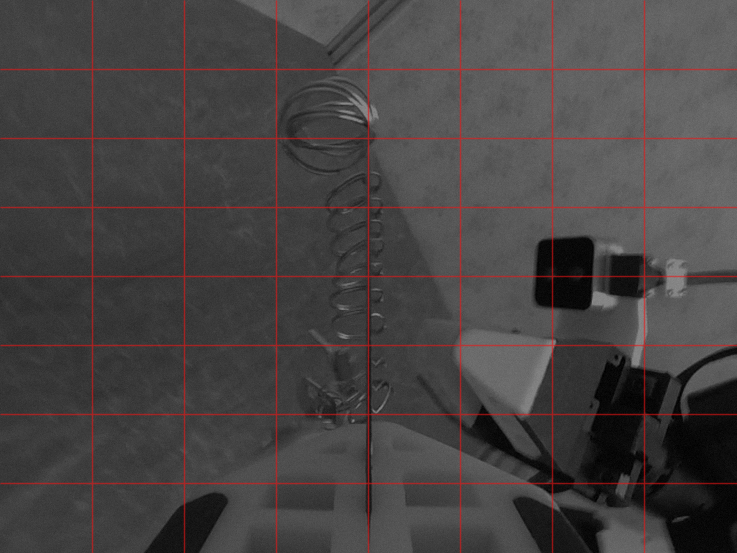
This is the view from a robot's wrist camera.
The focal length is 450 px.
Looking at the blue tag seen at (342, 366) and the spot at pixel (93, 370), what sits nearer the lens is the spot at pixel (93, 370).
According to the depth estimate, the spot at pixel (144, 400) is 31cm from the camera.
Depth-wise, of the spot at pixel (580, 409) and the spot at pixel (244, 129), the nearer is the spot at pixel (580, 409).
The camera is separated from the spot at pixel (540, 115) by 67cm.
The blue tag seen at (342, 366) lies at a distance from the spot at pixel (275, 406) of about 10cm.
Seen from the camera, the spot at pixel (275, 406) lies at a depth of 39cm.
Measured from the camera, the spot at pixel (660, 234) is 60cm away.
